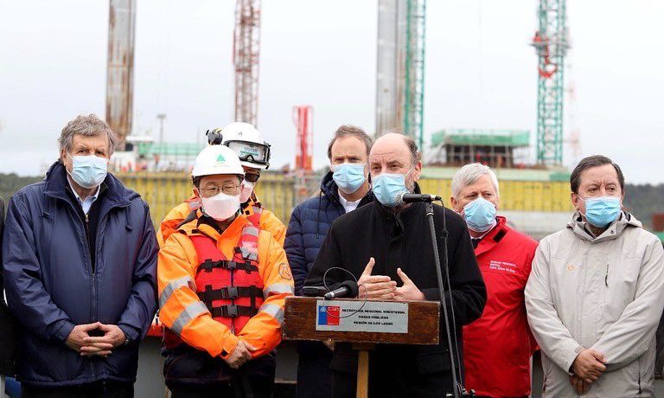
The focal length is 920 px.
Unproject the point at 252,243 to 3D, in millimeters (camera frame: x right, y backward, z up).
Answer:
(-455, -5309, -256)

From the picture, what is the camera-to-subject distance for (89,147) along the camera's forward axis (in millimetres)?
5375

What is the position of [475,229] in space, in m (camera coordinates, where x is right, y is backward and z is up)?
(0.91, -5.82, -0.19)

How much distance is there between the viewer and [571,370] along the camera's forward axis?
5207mm

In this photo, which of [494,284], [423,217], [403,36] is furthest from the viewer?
[403,36]

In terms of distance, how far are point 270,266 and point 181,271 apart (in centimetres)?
50

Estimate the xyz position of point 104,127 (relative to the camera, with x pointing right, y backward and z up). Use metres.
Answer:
(-1.37, -5.54, 0.43)

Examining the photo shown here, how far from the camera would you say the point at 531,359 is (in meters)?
5.99

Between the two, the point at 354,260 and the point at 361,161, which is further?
the point at 361,161

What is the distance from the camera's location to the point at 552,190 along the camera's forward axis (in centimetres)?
7581

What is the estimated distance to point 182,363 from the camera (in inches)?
199

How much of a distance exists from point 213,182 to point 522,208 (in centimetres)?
7120

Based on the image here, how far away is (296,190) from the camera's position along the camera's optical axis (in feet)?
219

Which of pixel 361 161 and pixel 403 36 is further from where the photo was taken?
pixel 403 36

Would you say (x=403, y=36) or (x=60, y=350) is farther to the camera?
(x=403, y=36)

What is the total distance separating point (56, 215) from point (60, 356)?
797 millimetres

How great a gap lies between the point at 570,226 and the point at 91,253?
2814mm

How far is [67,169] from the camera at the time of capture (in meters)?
5.41

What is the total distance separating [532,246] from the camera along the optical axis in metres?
5.79

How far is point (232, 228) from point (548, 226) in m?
71.5

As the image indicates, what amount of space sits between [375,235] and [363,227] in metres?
0.09

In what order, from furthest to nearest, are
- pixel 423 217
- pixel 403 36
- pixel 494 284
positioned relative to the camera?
pixel 403 36, pixel 494 284, pixel 423 217

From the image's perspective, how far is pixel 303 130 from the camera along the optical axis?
71438mm
